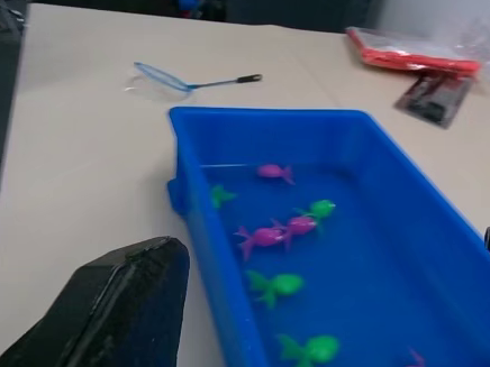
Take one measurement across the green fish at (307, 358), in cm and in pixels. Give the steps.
True span ~ 3.1 cm
Edges: (280, 358), (331, 359)
Span in pixels = sqrt((331 - 280)**2 + (359 - 358)**2) = 51 px
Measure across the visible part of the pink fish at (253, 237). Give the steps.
True span ~ 3.0 cm
Edges: (240, 245), (274, 227)
Span in pixels = sqrt((274 - 240)**2 + (245 - 227)**2) = 38 px
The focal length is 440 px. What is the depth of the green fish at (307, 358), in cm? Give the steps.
Depth = focal length * true span / span in pixels = 440 * 3.1 / 51 = 26.7 cm
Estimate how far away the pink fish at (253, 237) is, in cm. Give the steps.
Depth = focal length * true span / span in pixels = 440 * 3.0 / 38 = 34.7 cm
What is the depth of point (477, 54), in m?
0.896
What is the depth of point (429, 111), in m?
0.657
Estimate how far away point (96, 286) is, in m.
0.067
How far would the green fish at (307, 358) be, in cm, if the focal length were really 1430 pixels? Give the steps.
Depth = focal length * true span / span in pixels = 1430 * 3.1 / 51 = 86.9 cm
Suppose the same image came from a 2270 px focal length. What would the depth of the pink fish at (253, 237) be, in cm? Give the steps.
Depth = focal length * true span / span in pixels = 2270 * 3.0 / 38 = 179.2 cm
